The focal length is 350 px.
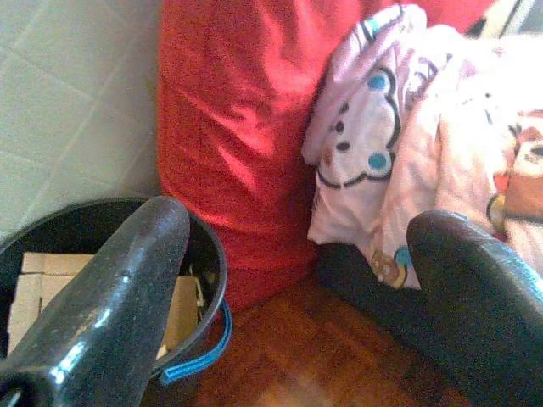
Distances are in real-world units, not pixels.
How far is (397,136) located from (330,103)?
0.12m

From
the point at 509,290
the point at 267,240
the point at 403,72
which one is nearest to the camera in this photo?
the point at 509,290

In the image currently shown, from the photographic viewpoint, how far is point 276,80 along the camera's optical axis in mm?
420

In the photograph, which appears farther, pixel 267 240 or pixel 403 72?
pixel 267 240

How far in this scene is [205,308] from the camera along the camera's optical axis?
17.50 inches

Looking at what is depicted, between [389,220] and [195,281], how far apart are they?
11.49 inches

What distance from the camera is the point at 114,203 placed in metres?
0.51

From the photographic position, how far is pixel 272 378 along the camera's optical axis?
0.63 meters

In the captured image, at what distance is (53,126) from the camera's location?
0.43 metres

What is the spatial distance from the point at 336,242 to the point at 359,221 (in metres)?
0.11

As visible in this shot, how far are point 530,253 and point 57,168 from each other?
604 mm

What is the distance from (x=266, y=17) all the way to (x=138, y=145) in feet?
0.96

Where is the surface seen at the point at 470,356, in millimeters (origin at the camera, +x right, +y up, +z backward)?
(42, -32, -71)

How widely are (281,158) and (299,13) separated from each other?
0.672 feet

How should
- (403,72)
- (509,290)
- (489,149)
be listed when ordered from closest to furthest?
(509,290)
(489,149)
(403,72)

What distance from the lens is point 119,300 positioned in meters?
0.06

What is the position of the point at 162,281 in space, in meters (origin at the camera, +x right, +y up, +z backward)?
(-0.025, -0.018, -0.079)

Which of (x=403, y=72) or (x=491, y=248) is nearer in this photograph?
(x=491, y=248)

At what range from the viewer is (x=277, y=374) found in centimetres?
63.5

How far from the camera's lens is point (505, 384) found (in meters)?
0.06

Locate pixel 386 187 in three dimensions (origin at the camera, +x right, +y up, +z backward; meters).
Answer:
(0.168, 0.023, -0.496)

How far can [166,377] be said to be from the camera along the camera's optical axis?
0.34 m

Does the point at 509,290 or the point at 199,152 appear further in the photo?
the point at 199,152
